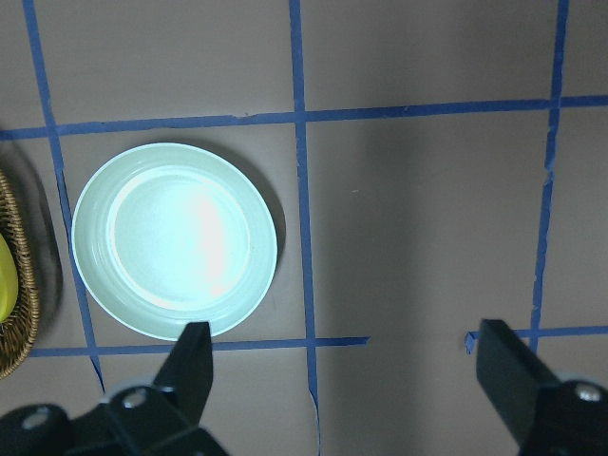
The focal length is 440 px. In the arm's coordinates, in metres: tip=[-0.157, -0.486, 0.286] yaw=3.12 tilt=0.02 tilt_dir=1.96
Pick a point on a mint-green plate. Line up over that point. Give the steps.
Mint-green plate: pixel (174, 237)
Where the gripper would land: (327, 200)
Error right in the picture ≈ -0.154 m
Error up in the picture ≈ -0.034 m
Picture right, in the arm's axes = (cos(yaw), sin(yaw)) = (cos(3.12), sin(3.12)) = (-1.000, 0.022)
Picture up, in the arm's axes = (-sin(yaw), cos(yaw)) = (-0.022, -1.000)
Move = error right × picture right + error up × picture up = -0.154 × (-1.000, 0.022) + (-0.034) × (-0.022, -1.000) = (0.155, 0.031) m
Goal = tip + move = (-0.157, -0.486) + (0.155, 0.031) = (-0.002, -0.455) m
Length of the move = √(0.155² + 0.031²) = 0.158 m
Lined up before the move (within 0.02 m)? 0.158 ≥ 0.02, so no
